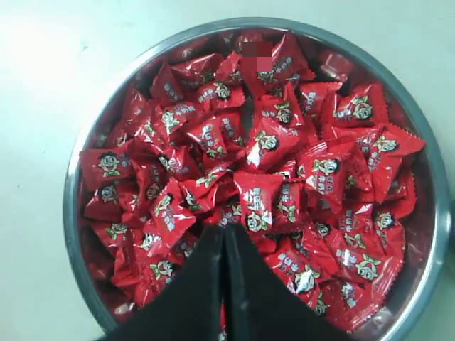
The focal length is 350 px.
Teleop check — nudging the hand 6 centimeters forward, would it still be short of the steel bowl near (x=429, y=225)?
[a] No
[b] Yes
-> [b]
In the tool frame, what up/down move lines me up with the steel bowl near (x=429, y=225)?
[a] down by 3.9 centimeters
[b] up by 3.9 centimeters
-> [a]
